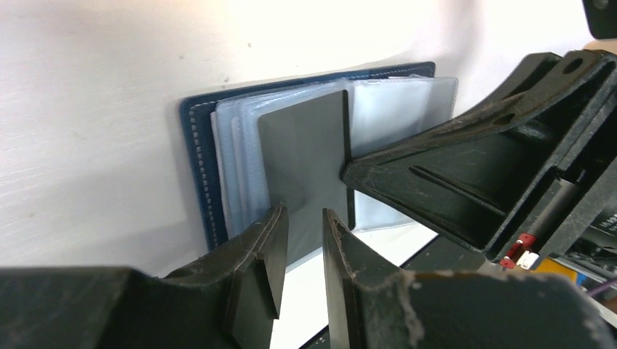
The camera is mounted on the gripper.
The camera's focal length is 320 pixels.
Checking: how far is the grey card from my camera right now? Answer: It's roughly 6.0 in from the lens.
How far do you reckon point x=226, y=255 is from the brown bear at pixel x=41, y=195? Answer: No brown bear in view, so I can't say.
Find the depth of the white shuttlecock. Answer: I don't see any white shuttlecock in this image.
